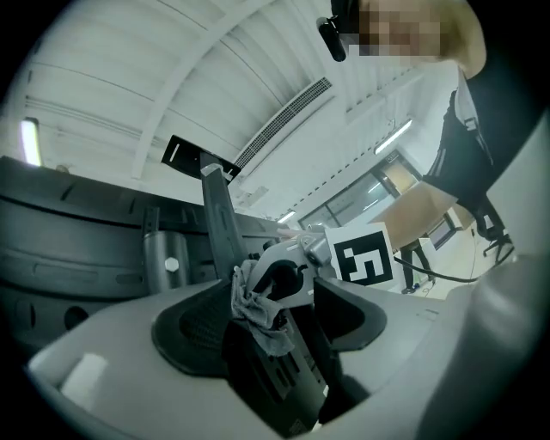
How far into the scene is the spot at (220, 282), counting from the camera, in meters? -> Estimated at 0.078 meters.
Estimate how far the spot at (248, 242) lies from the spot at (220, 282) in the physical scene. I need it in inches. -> It comes to 13.3 inches.
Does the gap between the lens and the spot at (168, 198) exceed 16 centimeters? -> Yes.
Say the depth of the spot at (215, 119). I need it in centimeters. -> The depth is 107.3 centimeters.
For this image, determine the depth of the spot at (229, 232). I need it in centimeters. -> I'd estimate 24.5 centimeters.
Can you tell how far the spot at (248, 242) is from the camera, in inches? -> I'd say 16.1 inches.
